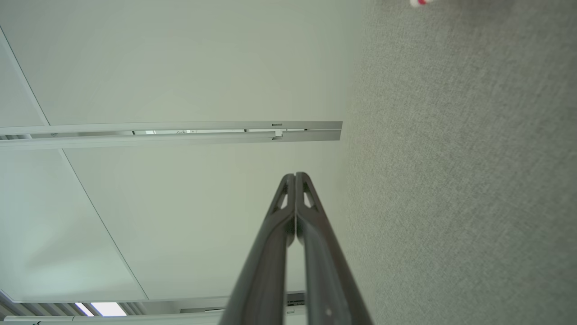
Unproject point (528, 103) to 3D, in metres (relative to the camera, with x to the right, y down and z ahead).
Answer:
(0.122, -0.029, 0.107)

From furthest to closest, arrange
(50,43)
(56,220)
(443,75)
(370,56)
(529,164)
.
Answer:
(56,220)
(50,43)
(370,56)
(443,75)
(529,164)

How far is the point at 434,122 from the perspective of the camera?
0.172 meters

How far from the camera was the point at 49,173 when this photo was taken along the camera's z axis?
77.5cm

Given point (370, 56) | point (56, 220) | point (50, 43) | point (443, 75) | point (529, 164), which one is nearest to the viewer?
point (529, 164)

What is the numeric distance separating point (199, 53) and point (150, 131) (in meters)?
0.327

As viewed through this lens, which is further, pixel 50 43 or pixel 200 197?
pixel 200 197

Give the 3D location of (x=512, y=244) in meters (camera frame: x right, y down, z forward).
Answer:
(0.123, 0.046, 0.117)

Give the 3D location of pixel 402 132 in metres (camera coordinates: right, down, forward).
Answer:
(0.110, -0.027, 0.214)

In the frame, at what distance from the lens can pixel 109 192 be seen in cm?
87.8

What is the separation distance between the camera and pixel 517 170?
0.372 ft

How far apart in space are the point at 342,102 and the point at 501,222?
2.193 feet

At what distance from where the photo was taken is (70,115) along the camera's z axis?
72.7 cm

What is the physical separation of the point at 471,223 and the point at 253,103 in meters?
0.680

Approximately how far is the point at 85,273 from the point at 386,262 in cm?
145.7

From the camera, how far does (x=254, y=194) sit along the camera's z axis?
0.930 metres

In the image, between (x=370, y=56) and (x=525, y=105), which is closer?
(x=525, y=105)

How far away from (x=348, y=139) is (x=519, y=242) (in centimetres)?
27.5

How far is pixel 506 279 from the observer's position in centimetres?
11.9

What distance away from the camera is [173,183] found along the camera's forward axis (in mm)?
877

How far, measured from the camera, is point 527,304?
4.26 inches

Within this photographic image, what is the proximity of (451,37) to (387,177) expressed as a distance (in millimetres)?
136

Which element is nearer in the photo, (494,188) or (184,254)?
(494,188)
